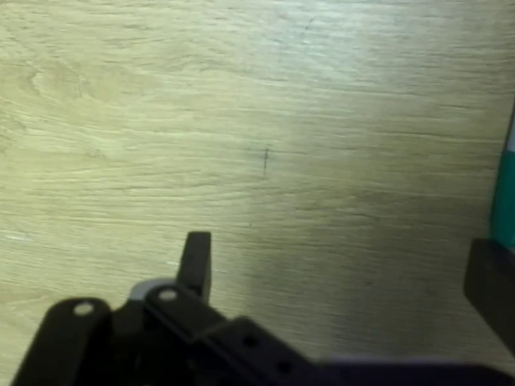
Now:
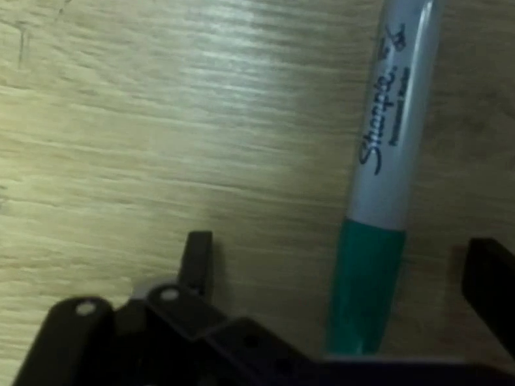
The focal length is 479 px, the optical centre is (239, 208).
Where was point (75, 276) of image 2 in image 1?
[317, 197]
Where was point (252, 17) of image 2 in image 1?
[439, 19]
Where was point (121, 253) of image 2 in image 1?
[348, 182]
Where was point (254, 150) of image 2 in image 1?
[440, 109]
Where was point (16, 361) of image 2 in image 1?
[280, 251]
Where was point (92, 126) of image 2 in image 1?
[328, 101]
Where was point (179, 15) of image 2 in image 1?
[389, 23]
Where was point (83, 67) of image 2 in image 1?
[322, 63]
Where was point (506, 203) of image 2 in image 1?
out of view
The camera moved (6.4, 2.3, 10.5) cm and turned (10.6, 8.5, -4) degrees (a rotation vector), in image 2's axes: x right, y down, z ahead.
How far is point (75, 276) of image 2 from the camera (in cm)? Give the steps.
Match in image 1: (317, 197)
Lens distortion: small
Without the rotation = (317, 197) rotated by (-10.6, -8.5, 4) degrees = (243, 289)
Shift in x = 243 - 75 = 168 px
Pixels from centre = 243 - 239 = 4 px
Depth = (focal length * move right - pixels from centre * move ahead) / shift = (479 * 6.4 - 4 * 10.5) / 168 = (3065.6 - 42) / 168 = 3023.6 / 168 = 18.0 cm
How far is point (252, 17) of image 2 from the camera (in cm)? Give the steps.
Match in image 1: (439, 19)
Lens distortion: small
Without the rotation = (439, 19) rotated by (-10.6, -8.5, 4) degrees = (361, 132)
Shift in y = 132 - 17 = 115 px
Pixels from centre = 132 - 208 = -76 px
Depth = (focal length * move down - pixels from centre * move ahead) / shift = (479 * 2.3 - (-76) * 10.5) / 115 = (1101.7 - (-798)) / 115 = 1899.7 / 115 = 16.5 cm
